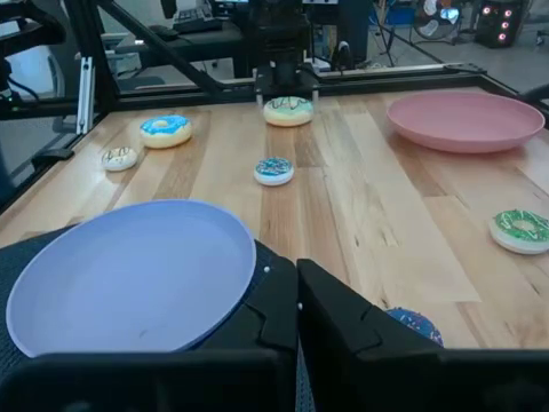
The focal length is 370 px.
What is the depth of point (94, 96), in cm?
71.4
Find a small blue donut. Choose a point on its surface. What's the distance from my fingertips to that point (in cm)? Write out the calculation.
Where the fingertips would meet: at (294, 271), depth ≈ 10.9 cm
Small blue donut: at (165, 125), depth ≈ 58.0 cm
Forward = object depth - fingertip depth = 58.0 - 10.9 = 47.1 cm
Right of the fingertips ≈ -15.6 cm
Down from the fingertips ≈ -14.7 cm
Total distance = √(forward² + right² + down²) = √(47.1² + (-15.6)² + (-14.7)²) = 51.7 cm
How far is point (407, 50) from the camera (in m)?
3.182
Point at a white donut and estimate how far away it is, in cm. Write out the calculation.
Location: (287, 110)
Opposite edges: (263, 111), (312, 111)
Size in the image = 312 - 263 = 49 px
Real size ≈ 8.1 cm
Depth = focal length · real size / size in the image = 370 · 8.1 / 49 = 61.2 cm
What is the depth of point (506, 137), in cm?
47.7
